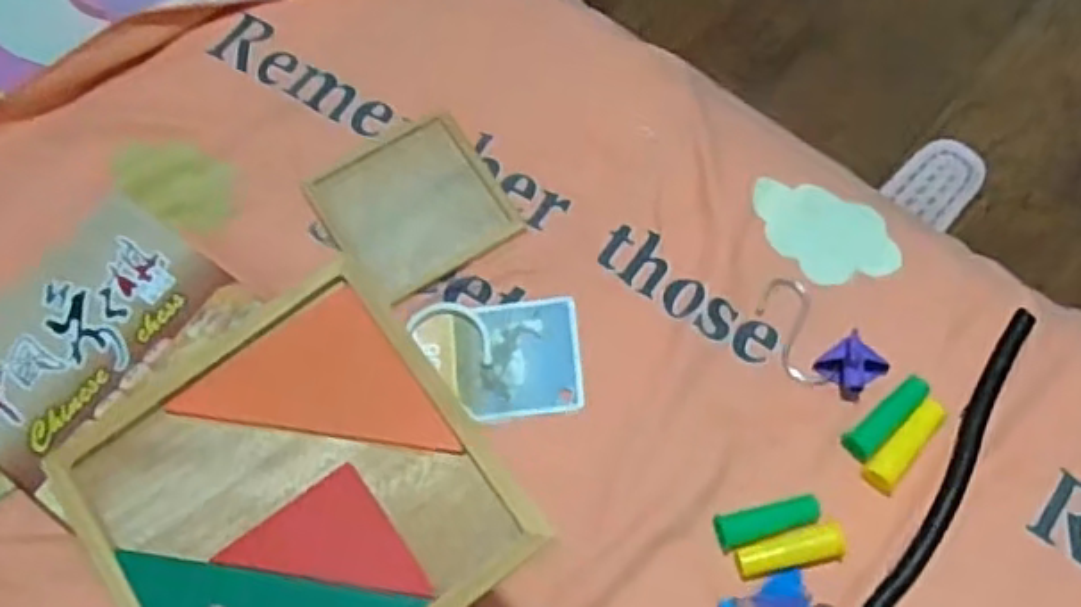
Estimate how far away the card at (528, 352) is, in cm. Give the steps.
Opposite edges: (457, 359), (581, 359)
Physical size: about 7.4 cm
Size in pixels = 581 - 457 = 124 px
Focal length: about 990 px
Depth = focal length * physical size / size in pixels = 990 * 7.4 / 124 = 59.1 cm
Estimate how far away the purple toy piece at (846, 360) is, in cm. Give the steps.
Opposite edges: (815, 372), (858, 331)
Physical size: about 3.4 cm
Size in pixels = sqrt((858 - 815)^2 + (372 - 331)^2) = 59 px
Depth = focal length * physical size / size in pixels = 990 * 3.4 / 59 = 57.1 cm
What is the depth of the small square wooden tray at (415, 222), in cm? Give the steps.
Opposite edges: (338, 251), (485, 166)
Physical size: about 10.7 cm
Size in pixels = sqrt((485 - 338)^2 + (251 - 166)^2) = 170 px
Depth = focal length * physical size / size in pixels = 990 * 10.7 / 170 = 62.3 cm
